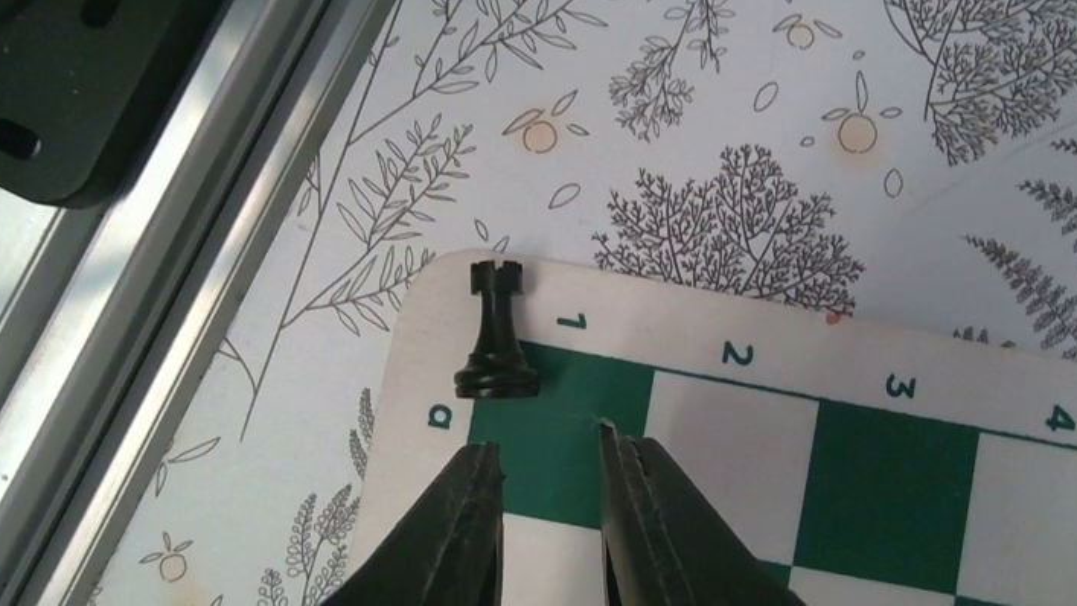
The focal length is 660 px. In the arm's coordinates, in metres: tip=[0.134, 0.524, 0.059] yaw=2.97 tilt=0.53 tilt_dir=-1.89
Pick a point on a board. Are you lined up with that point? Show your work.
Board: at (928, 469)
Where the gripper would land: (550, 420)
Gap right in the image ≈ 0.083 m
Gap up in the image ≈ -0.012 m
Image right, in the arm's axes = (cos(yaw), sin(yaw)) = (cos(2.97), sin(2.97)) = (-0.985, 0.171)
Image up, in the arm's axes = (-sin(yaw), cos(yaw)) = (-0.171, -0.985)
Move = gap right × image right + gap up × image up = 0.083 × (-0.985, 0.171) + (-0.012) × (-0.171, -0.985) = (-0.080, 0.026) m
Goal = tip + move = (0.134, 0.524) + (-0.080, 0.026) = (0.054, 0.550) m
Distance to move = √((-0.080)² + 0.026²) = 0.084 m
Lined up (within 0.02 m)? 0.084 ≥ 0.02, so no
